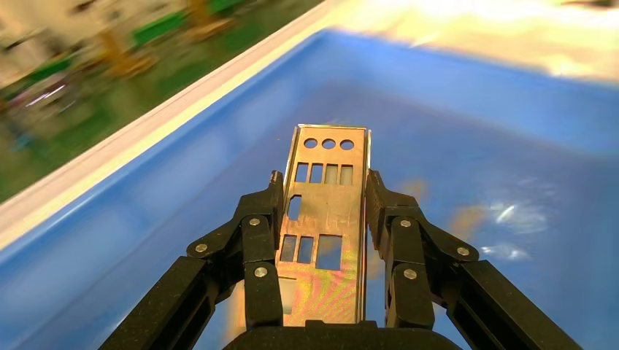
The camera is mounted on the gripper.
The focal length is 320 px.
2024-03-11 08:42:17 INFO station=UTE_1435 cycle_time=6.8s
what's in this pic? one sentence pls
A black two-fingered gripper is holding a thin metal plate with cutouts over a blue bin, with a blurry background.
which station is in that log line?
Station UTE_1435
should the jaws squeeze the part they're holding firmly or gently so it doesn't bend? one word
Gently
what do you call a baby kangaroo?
A joey
How far is the silver plate near 325,219 from where the picture was taken? (in millimeters)
~166 mm
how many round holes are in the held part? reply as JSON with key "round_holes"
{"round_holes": 3}
